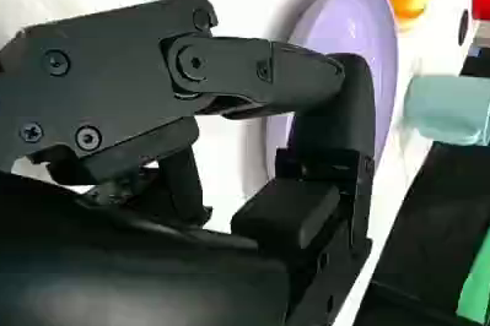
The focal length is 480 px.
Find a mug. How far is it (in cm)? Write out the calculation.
Location: (450, 108)
Endpoints: (449, 143), (453, 76)
Size in the image = √((453 − 449)² + (143 − 76)²) = 67 px
Real size ≈ 7.8 cm
Depth = focal length × real size / size in the image = 480 × 7.8 / 67 = 55.9 cm
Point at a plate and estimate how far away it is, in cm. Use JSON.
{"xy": [364, 32], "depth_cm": 38.8}
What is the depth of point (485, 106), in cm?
51.9
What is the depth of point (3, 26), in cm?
15.3
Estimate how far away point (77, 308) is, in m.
0.055
